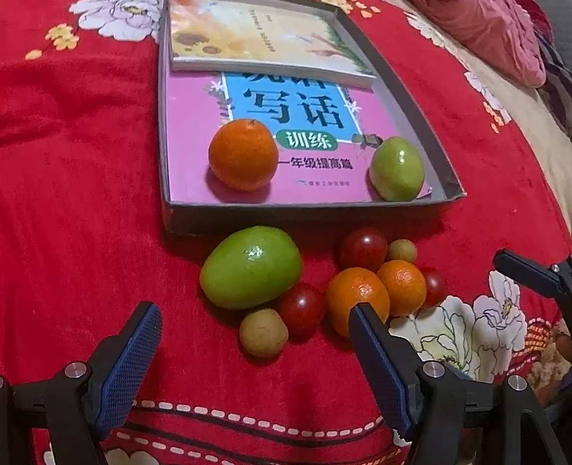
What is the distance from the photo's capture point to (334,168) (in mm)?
225

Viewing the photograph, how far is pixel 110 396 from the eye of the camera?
0.064 meters

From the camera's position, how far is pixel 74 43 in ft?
0.615

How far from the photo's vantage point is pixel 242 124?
0.163 metres

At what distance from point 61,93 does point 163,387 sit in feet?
0.719

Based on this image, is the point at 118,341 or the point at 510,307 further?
the point at 510,307

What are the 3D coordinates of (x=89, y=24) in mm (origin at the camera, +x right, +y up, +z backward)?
(-183, 200, -202)

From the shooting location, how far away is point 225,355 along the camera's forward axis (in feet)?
0.497

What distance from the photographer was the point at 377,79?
0.295 metres

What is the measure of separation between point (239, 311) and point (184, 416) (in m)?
0.065

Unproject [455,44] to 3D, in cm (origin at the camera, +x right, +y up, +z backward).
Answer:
(41.9, 44.1, -56.2)

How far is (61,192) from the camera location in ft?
0.492

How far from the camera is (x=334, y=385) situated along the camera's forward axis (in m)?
0.167

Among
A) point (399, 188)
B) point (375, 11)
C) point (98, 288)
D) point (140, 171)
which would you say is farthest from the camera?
point (375, 11)

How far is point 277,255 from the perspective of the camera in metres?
0.152

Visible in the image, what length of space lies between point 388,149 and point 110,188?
7.45 inches

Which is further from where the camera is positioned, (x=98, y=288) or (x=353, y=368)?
(x=353, y=368)

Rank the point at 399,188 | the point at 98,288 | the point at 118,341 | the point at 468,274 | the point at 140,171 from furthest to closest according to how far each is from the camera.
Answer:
the point at 468,274, the point at 399,188, the point at 140,171, the point at 98,288, the point at 118,341

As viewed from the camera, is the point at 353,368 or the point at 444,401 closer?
the point at 444,401

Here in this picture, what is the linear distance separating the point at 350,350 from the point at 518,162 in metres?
0.404

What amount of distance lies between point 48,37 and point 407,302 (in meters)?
0.370

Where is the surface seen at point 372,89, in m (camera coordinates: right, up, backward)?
(0.096, 0.151, -0.299)

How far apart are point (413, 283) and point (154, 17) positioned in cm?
34.2
